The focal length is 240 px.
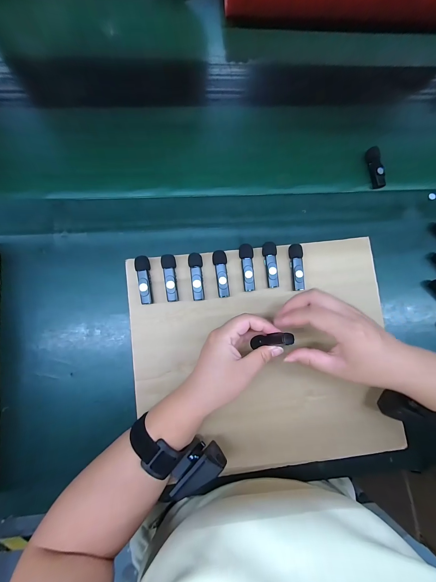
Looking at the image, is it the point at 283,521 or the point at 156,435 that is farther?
the point at 156,435

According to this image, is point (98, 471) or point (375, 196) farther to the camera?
point (375, 196)

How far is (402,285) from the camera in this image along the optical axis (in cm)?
35.7

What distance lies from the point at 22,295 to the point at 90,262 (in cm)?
9.7

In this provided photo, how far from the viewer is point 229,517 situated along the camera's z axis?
21.0 cm

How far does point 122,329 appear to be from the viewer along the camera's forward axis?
32.8 cm

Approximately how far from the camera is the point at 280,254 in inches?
13.41

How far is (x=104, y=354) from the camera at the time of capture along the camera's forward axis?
1.048 ft

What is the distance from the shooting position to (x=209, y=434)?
310 millimetres

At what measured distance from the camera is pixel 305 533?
19.6 cm

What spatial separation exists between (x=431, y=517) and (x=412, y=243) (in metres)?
0.56

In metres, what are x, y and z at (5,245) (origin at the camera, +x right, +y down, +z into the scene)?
(-0.279, -0.058, 0.320)

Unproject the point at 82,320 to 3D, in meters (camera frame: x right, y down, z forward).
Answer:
(-0.184, 0.041, 0.325)

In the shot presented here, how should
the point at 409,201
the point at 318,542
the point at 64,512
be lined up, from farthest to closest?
1. the point at 409,201
2. the point at 64,512
3. the point at 318,542

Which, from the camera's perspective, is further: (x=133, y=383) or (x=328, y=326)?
(x=133, y=383)

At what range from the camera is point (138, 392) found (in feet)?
1.02

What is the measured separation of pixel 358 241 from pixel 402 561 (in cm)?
33.5

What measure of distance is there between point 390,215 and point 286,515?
405 millimetres

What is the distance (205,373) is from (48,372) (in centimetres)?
21.4

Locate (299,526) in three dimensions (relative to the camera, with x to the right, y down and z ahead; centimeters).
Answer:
(7.2, 20.6, 20.1)

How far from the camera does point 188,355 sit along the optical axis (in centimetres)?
32.6

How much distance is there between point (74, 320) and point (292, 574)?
0.34 metres

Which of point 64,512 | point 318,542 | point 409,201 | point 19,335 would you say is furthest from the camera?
point 409,201
